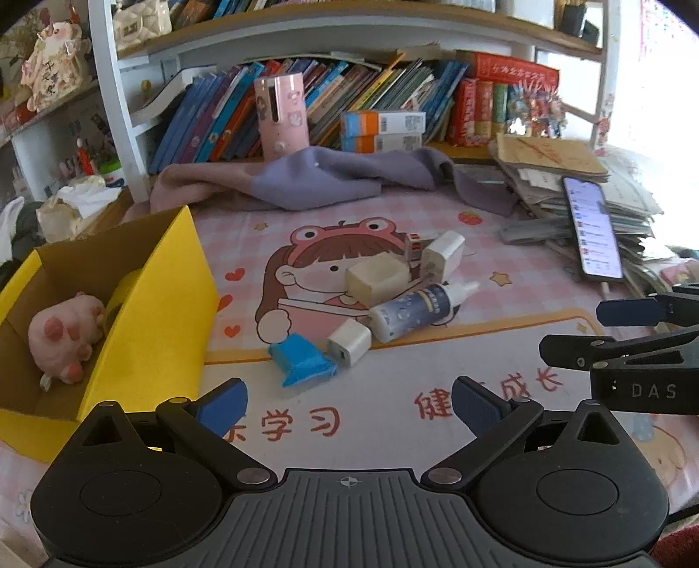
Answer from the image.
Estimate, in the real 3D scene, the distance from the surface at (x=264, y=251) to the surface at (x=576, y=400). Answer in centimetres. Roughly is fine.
39 centimeters
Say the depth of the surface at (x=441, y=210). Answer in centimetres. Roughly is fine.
46 centimeters
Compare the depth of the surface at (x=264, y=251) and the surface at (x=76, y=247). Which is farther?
the surface at (x=264, y=251)
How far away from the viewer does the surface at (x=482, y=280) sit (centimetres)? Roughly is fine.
35 centimeters
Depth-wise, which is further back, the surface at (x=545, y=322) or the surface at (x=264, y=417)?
the surface at (x=545, y=322)
